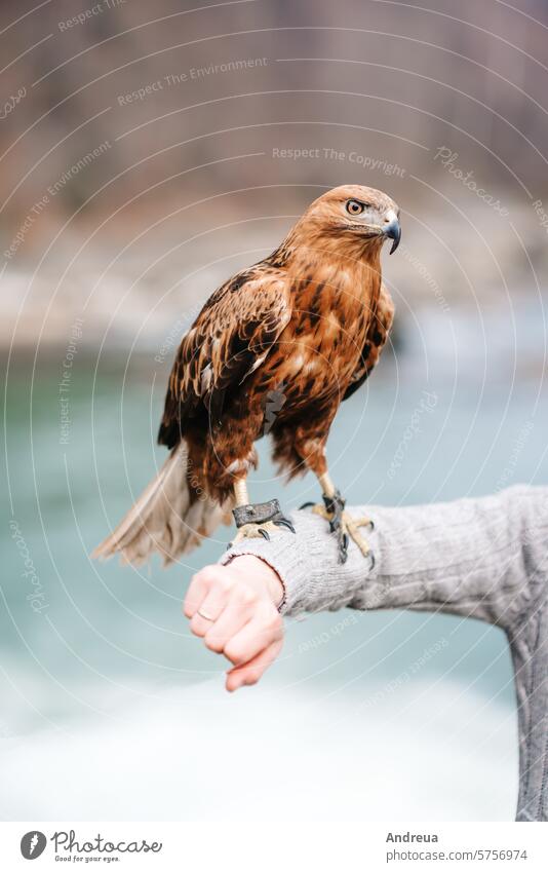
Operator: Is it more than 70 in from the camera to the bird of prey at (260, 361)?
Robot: No.
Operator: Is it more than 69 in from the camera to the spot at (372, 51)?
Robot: No.
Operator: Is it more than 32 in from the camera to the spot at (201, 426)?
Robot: Yes.
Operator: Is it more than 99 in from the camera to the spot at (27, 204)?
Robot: No.
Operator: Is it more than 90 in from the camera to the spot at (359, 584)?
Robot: No.
